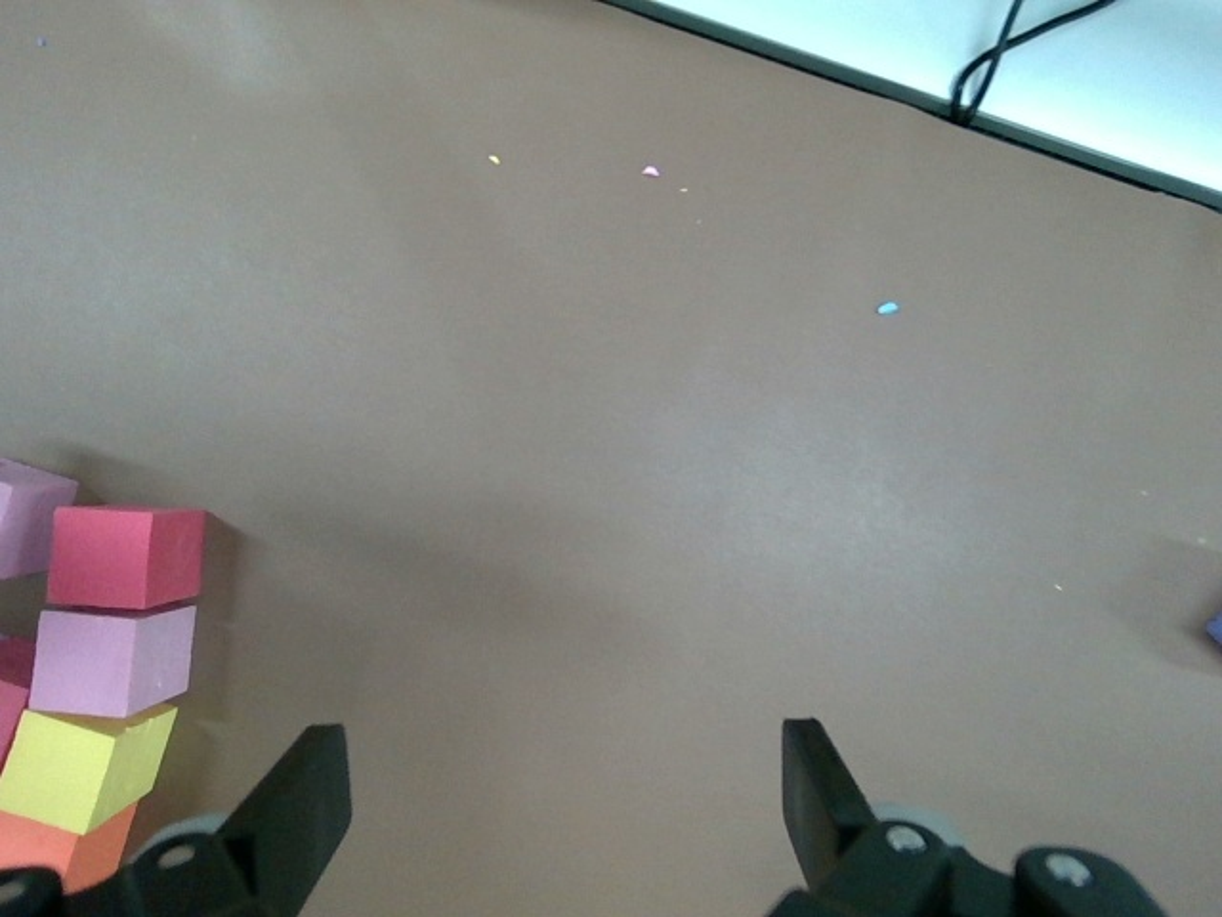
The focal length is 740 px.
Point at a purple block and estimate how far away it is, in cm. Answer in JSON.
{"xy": [111, 663], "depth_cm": 43.7}
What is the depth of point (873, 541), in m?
0.502
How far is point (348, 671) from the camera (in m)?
0.500
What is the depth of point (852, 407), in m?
0.505
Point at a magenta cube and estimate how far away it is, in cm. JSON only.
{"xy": [134, 558], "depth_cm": 44.0}
